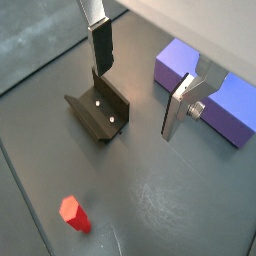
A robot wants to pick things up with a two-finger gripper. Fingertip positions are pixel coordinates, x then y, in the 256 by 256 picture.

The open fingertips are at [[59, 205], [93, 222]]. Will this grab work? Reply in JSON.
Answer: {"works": true}

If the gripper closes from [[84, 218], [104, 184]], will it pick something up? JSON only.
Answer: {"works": false, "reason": "finger_hits_object"}

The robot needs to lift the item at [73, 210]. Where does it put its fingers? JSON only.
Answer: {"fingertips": [[64, 235], [86, 197]]}

